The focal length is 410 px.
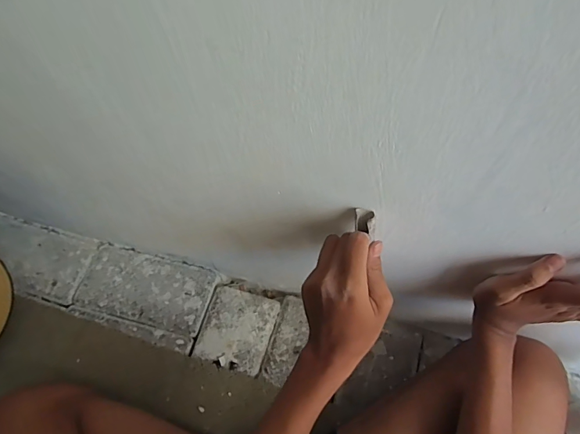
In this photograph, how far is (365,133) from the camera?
11.35 inches

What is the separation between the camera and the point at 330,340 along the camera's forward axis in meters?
0.374

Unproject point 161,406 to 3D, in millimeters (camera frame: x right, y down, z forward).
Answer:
(-177, 263, 564)

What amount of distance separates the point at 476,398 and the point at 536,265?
15.1 centimetres

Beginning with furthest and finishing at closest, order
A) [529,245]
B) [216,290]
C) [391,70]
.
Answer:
[216,290] > [529,245] > [391,70]

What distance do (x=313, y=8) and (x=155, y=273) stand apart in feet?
1.788

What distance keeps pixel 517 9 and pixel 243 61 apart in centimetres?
15.6

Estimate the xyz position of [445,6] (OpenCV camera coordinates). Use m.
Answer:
(0.073, -0.098, 0.199)

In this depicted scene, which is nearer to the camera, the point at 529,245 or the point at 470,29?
the point at 470,29

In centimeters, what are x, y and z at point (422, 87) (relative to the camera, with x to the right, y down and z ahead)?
(7.7, -7.3, 24.0)

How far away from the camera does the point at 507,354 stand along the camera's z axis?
0.392m

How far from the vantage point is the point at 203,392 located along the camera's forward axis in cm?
57.6

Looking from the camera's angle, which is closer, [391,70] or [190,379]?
[391,70]

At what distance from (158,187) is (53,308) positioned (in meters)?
0.346

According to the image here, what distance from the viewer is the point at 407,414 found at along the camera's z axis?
1.411ft

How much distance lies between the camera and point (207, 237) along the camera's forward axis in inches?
22.34

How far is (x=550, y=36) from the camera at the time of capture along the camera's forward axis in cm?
19.2

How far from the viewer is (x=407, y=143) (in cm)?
28.2

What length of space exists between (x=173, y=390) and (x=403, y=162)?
468 mm

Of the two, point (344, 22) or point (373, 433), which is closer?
point (344, 22)

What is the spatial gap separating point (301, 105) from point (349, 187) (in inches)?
3.57

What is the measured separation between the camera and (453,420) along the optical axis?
39.3 centimetres

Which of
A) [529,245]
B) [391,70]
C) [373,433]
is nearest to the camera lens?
[391,70]
